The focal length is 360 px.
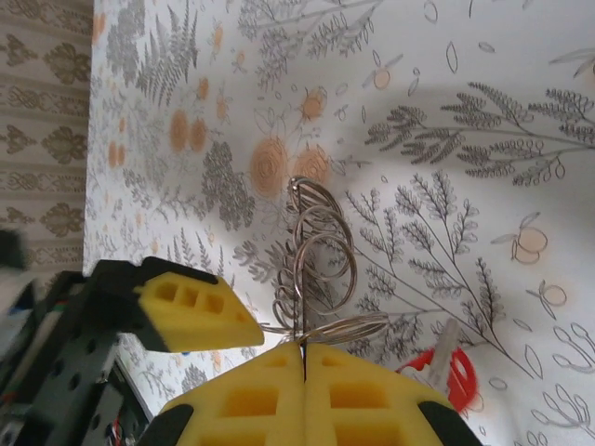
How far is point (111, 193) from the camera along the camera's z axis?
51.3 cm

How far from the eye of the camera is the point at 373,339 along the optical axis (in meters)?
0.183

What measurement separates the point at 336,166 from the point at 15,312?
0.153m

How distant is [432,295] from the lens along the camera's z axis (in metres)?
0.160

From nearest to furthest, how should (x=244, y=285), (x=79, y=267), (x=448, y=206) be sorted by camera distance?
(x=448, y=206)
(x=244, y=285)
(x=79, y=267)

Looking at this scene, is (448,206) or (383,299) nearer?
(448,206)

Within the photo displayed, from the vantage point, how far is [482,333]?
5.67 inches

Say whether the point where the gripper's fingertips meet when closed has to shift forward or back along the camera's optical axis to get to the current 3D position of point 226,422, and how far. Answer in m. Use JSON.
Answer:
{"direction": "back", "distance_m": 0.035}

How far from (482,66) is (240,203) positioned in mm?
180

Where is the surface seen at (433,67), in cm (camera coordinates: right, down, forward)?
(5.8, -6.7, 15.6)

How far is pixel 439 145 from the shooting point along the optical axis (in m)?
0.156

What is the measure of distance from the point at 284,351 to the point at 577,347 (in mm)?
105

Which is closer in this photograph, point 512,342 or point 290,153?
point 512,342

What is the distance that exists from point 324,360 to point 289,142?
16.8 centimetres

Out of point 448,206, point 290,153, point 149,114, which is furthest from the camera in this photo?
point 149,114

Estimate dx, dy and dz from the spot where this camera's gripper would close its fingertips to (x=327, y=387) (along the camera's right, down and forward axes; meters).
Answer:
(0.004, -0.004, -0.025)

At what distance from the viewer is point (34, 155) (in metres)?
0.632

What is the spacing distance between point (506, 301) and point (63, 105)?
0.749 metres

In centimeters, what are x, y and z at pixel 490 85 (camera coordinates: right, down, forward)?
(7.4, -5.4, 14.0)

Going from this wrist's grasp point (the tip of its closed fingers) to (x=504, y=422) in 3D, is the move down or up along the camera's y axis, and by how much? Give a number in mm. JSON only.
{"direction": "down", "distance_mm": 42}

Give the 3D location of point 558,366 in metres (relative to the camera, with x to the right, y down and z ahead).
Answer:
(0.090, 0.050, 0.125)

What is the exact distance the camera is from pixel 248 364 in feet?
0.257

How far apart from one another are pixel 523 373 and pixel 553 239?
0.051 m

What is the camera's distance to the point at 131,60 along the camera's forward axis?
441 millimetres

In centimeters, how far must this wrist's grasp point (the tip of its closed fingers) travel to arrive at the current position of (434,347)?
8.9

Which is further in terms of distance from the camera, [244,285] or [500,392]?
[244,285]

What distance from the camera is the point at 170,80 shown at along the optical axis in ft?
1.172
